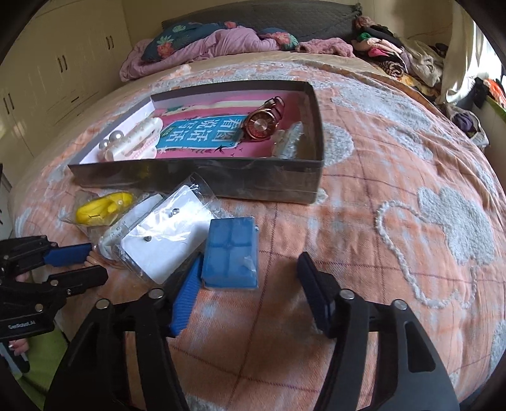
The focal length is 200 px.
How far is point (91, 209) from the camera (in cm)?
11.8
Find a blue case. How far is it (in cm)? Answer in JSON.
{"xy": [231, 257], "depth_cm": 10.5}
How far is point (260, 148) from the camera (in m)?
0.189
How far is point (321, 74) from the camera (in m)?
0.454
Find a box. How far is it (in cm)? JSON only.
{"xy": [266, 179], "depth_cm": 13.0}
